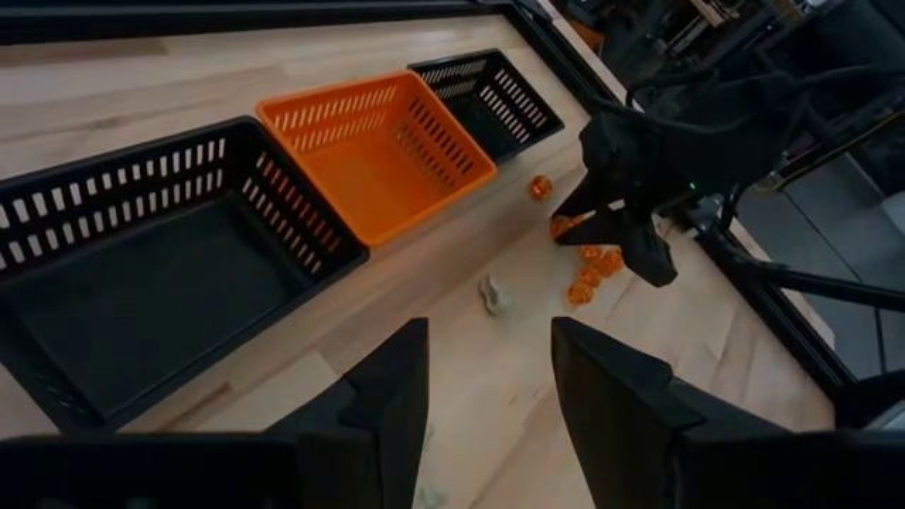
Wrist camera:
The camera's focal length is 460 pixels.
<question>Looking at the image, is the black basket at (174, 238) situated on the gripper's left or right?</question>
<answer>left</answer>
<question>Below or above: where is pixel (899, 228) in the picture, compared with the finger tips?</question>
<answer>above</answer>
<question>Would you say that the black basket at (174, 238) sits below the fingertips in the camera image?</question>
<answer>no</answer>
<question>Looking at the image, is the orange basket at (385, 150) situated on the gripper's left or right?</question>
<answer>left</answer>
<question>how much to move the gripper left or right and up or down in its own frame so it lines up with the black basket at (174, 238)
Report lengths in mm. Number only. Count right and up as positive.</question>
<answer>(-176, -25)</answer>
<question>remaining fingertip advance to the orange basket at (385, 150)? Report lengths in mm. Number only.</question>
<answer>306</answer>
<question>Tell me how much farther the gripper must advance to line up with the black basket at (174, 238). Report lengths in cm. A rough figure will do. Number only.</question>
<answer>16</answer>
